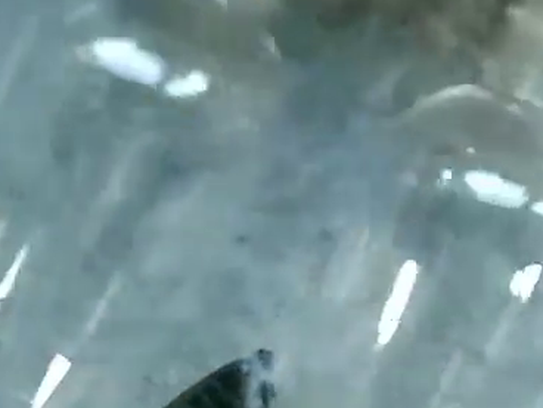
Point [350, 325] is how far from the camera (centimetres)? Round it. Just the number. 13
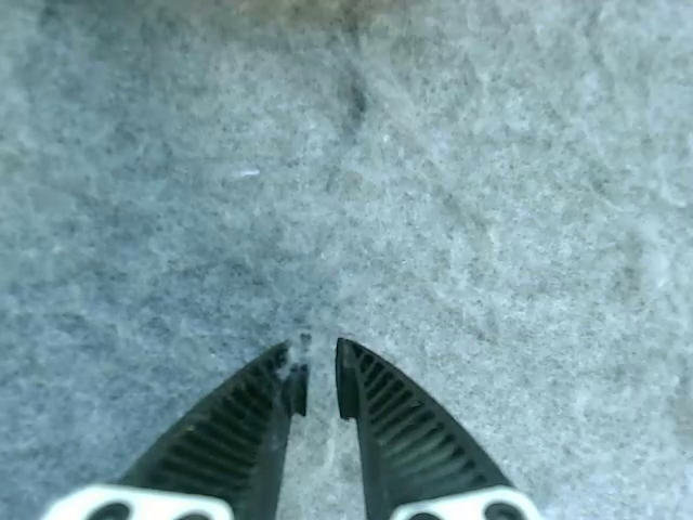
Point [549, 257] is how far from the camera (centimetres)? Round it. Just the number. 14
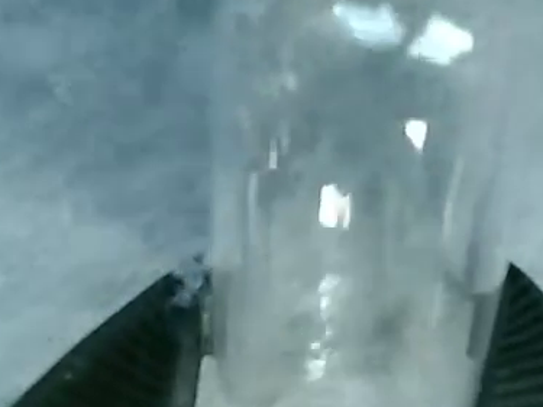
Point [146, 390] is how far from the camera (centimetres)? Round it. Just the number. 9
